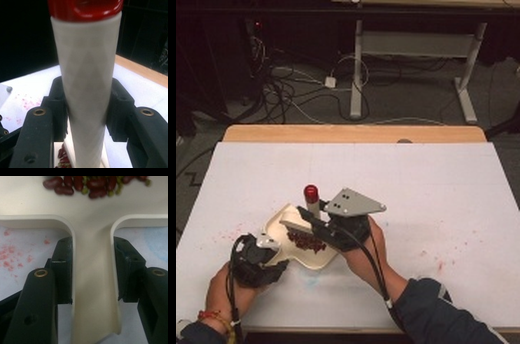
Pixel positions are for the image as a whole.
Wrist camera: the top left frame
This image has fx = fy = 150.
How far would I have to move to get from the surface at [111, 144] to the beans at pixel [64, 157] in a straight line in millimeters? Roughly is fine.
Around 81 millimetres.
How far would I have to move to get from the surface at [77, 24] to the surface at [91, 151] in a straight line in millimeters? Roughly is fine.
Around 78 millimetres.
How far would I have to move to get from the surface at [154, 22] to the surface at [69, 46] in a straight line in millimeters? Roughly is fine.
Around 1431 millimetres.
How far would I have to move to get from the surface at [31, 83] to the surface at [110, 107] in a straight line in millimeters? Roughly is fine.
Around 335 millimetres.
